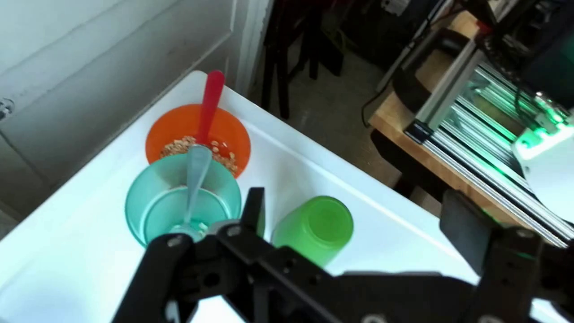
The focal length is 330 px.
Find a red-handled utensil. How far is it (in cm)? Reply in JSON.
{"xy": [211, 102], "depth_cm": 39.7}
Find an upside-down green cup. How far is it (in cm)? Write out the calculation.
Location: (320, 229)
Edges: (293, 210), (338, 252)
Size in the image = √((338 − 293)² + (252 − 210)²) = 62 px
True size ≈ 6.0 cm
Depth = focal length × true size / size in the image = 330 × 6.0 / 62 = 31.9 cm
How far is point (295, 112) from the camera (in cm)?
163.3
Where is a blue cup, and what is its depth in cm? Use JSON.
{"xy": [147, 197], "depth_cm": 23.7}
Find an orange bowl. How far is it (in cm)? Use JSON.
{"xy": [240, 141], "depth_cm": 40.8}
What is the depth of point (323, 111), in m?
1.686
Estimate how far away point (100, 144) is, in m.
0.773
